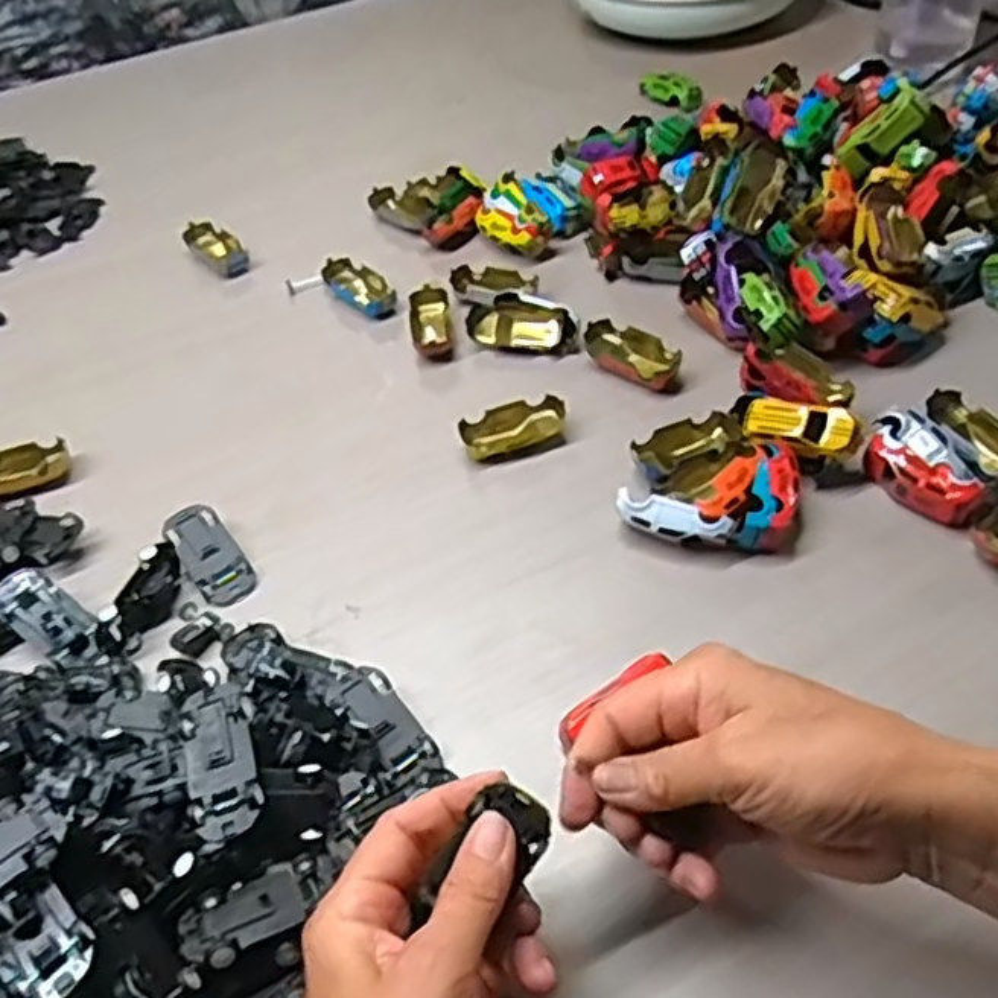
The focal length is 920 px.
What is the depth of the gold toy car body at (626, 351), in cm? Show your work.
Opposite edges: (582, 333), (680, 374)
Actual span ~ 6.8 cm
Apparent span = sqrt((680 - 582)**2 + (374 - 333)**2) = 106 px
Depth = focal length * actual span / apparent span = 920 * 6.8 / 106 = 59.0 cm
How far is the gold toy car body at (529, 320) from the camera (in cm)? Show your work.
Opposite edges: (466, 316), (578, 332)
Actual span ~ 7.6 cm
Apparent span = sqrt((578 - 466)**2 + (332 - 316)**2) = 113 px
Depth = focal length * actual span / apparent span = 920 * 7.6 / 113 = 61.9 cm
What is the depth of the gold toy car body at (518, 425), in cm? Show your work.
Opposite edges: (463, 444), (566, 415)
Actual span ~ 6.5 cm
Apparent span = sqrt((566 - 463)**2 + (444 - 415)**2) = 107 px
Depth = focal length * actual span / apparent span = 920 * 6.5 / 107 = 55.9 cm
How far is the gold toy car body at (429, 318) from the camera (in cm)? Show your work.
Opposite edges: (426, 284), (438, 362)
Actual span ~ 5.5 cm
Apparent span = sqrt((438 - 426)**2 + (362 - 284)**2) = 79 px
Depth = focal length * actual span / apparent span = 920 * 5.5 / 79 = 64.1 cm
